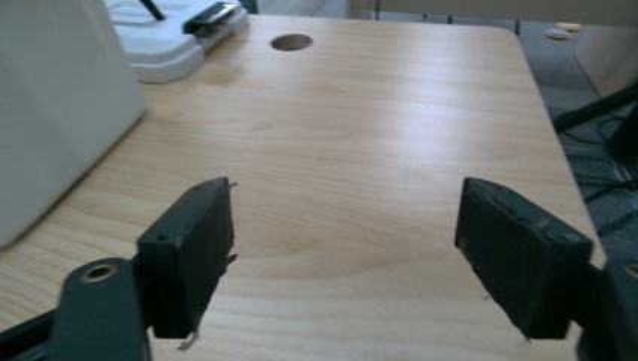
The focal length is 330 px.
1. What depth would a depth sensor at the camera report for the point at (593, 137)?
1.203 m or so.
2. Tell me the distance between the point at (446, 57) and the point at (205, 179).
Somewhere around 0.271 m.
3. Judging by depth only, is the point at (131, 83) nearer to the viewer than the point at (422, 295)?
no
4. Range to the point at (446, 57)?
0.339 m.
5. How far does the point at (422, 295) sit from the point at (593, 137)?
Around 1.442 m.
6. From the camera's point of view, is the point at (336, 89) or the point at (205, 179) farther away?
The point at (336, 89), by depth.
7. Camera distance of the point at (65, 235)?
The camera is 0.192 m from the point at (65, 235).
